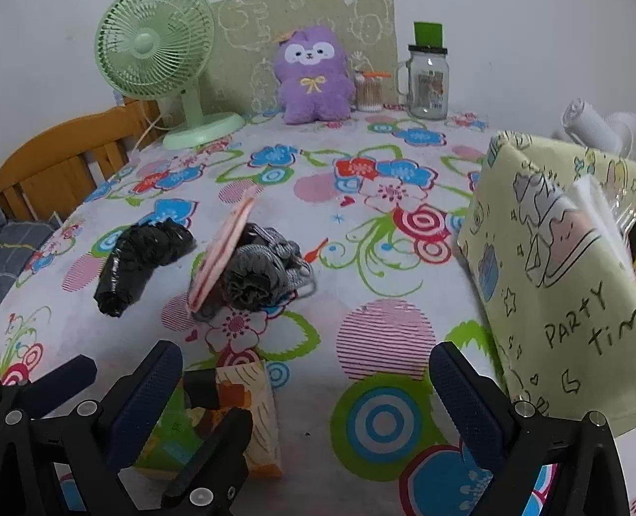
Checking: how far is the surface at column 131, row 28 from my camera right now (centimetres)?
Maybe 29.4 centimetres.
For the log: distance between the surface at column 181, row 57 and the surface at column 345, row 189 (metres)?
The distance is about 0.343 metres.
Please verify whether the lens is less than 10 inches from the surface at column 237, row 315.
yes
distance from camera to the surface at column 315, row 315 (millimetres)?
The camera is 184 millimetres from the surface at column 315, row 315.
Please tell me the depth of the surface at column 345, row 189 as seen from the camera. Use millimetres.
Maybe 299 millimetres.
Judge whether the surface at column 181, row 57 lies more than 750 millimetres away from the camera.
no
